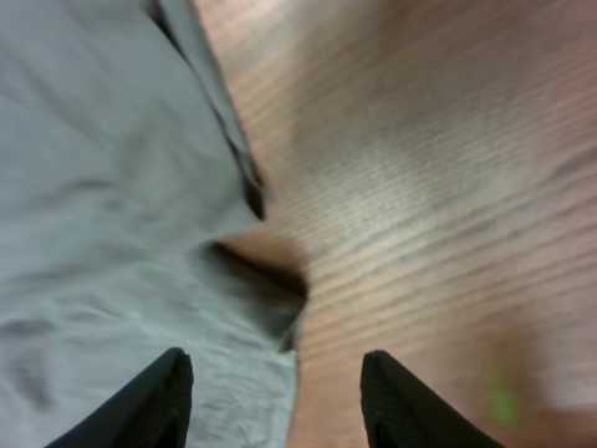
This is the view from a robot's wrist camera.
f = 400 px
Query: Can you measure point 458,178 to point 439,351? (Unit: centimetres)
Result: Roughly 10.1 cm.
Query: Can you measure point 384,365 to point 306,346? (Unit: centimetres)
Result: Roughly 14.6 cm.
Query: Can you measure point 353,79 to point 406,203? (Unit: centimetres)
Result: Roughly 5.3 cm.
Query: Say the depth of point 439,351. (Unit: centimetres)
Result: Roughly 20.9 cm.
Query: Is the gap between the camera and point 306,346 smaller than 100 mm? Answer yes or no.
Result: No.
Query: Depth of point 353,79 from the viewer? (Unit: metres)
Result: Roughly 0.134 m.
